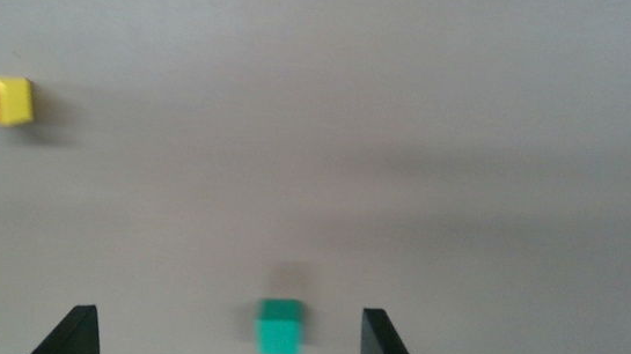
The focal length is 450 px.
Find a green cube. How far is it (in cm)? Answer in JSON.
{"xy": [279, 327], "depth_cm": 50.1}
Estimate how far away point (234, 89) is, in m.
0.51
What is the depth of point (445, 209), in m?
0.51
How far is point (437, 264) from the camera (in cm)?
52.2
